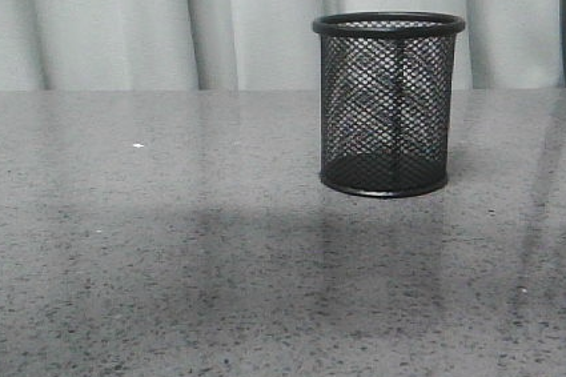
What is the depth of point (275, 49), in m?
0.656
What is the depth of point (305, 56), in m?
0.662
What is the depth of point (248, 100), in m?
0.677
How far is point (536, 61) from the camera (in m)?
0.699
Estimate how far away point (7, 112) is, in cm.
67.8
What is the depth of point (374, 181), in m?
0.379
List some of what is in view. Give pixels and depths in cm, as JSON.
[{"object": "black mesh pen bucket", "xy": [392, 143], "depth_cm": 37.0}]
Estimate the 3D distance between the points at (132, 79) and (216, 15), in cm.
11.1
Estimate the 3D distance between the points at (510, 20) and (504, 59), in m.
0.039
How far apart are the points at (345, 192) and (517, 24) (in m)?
0.403
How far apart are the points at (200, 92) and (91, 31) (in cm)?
12.8
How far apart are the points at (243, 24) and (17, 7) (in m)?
0.222
